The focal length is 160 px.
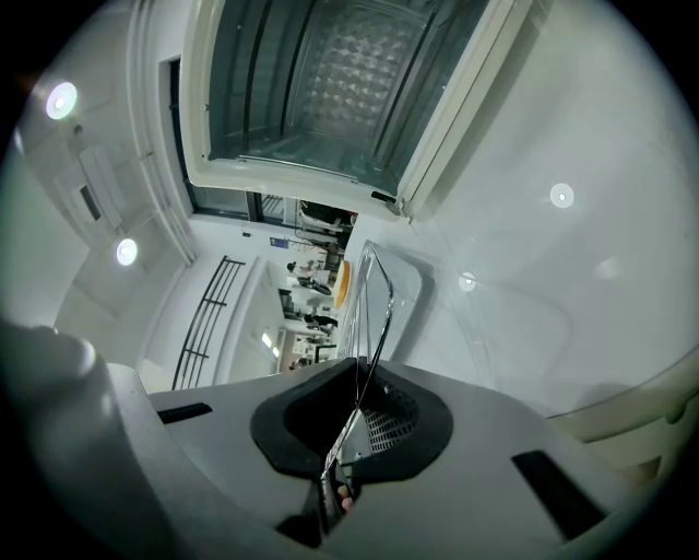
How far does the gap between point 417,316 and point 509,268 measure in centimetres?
9.2

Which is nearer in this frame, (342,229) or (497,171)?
(497,171)

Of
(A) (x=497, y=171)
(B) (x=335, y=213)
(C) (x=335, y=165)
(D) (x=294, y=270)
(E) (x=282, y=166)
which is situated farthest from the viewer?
(D) (x=294, y=270)

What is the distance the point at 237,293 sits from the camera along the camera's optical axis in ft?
11.042

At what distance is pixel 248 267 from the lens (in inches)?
149.58

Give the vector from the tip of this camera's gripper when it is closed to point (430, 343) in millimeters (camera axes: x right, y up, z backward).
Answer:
(66, 1, -19)

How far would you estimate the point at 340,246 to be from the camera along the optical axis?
3539mm

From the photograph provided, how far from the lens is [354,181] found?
0.504 feet

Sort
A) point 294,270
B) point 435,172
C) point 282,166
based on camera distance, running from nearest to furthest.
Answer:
1. point 435,172
2. point 282,166
3. point 294,270

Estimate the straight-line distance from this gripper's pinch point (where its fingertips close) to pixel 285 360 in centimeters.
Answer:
526.3

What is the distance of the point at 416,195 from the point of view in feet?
0.449

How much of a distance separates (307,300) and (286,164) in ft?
15.495

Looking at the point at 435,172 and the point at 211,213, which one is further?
the point at 211,213

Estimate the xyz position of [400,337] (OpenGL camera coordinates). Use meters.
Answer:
(0.040, -0.055, -0.153)

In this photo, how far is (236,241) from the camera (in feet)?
11.171

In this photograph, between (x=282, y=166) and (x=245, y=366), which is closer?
(x=282, y=166)

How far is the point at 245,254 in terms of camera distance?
12.271 feet

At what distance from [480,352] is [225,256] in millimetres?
5230

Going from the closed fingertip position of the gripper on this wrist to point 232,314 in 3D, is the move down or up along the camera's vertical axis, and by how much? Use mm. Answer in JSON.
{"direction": "down", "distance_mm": 689}

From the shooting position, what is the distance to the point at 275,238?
11.291 ft

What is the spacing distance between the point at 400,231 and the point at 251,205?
13.029ft

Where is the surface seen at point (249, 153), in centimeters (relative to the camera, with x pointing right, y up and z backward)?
(-11.8, 13.8, -13.5)

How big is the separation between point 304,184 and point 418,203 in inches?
4.28

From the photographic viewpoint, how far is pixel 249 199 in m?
2.914

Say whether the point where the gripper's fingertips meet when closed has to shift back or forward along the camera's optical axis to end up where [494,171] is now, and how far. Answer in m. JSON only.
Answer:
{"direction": "back", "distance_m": 0.025}

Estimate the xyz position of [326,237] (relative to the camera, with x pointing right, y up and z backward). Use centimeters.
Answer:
(-72.4, 94.6, -358.7)

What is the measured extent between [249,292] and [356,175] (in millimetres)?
4206
